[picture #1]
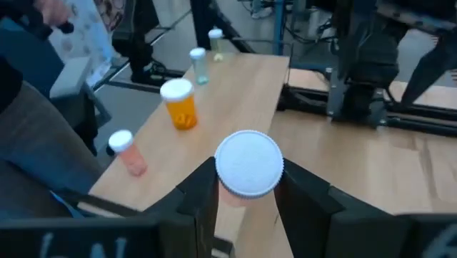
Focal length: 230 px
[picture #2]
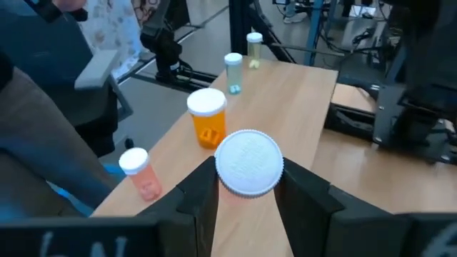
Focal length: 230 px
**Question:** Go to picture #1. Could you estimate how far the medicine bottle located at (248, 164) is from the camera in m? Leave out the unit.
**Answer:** 0.086

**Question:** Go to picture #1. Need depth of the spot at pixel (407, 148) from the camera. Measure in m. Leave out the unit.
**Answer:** 0.472

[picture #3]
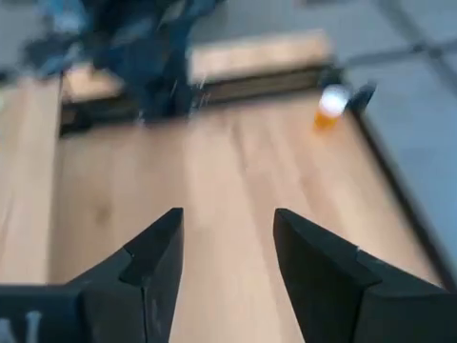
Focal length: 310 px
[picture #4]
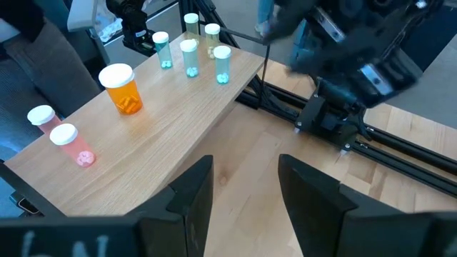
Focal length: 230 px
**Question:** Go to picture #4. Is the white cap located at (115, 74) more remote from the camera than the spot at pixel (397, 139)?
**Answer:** nope

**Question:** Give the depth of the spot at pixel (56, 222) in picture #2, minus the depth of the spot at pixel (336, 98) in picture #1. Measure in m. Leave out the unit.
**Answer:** -0.521

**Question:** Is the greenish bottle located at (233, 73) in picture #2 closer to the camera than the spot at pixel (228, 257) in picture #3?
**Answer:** yep

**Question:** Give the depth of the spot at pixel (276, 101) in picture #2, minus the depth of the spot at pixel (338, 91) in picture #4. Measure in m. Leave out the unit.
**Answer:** -0.072

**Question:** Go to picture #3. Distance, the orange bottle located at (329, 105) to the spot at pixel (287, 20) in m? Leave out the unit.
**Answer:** 1.790

